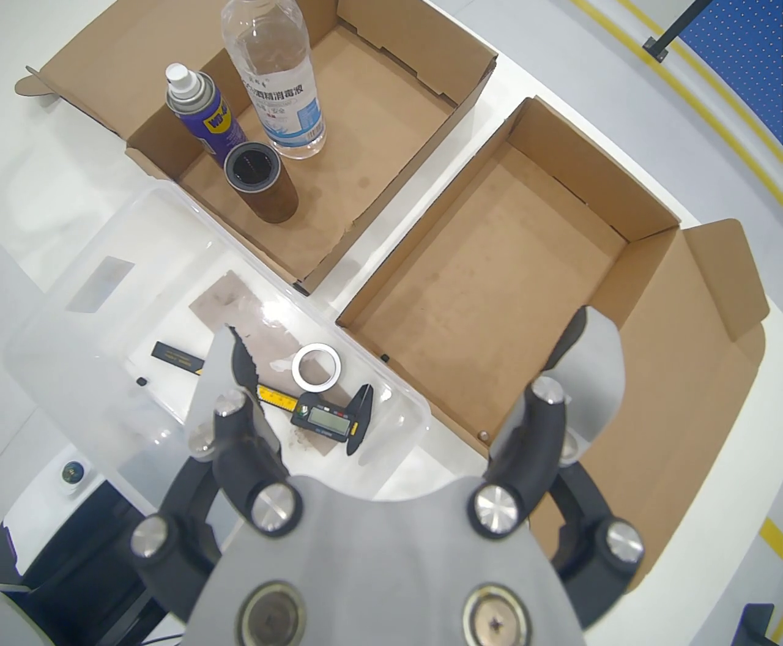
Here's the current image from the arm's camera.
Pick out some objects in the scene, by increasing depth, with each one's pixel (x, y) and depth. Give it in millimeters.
- clear plastic bottle: [267, 41]; 198 mm
- blue spray can: [194, 97]; 229 mm
- clear plastic bin: [84, 356]; 271 mm
- brown cylindrical can: [254, 170]; 279 mm
- cardboard box: [541, 224]; 349 mm
- cardboard box: [393, 79]; 353 mm

